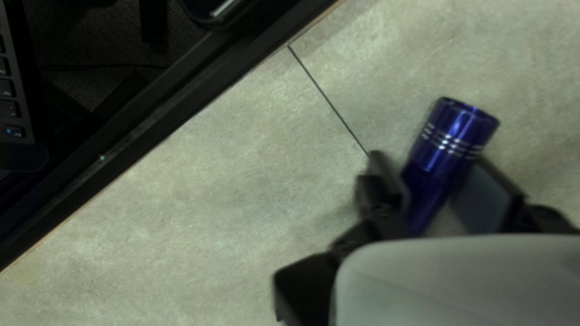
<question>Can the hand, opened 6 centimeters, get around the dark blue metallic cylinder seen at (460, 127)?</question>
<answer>Yes</answer>
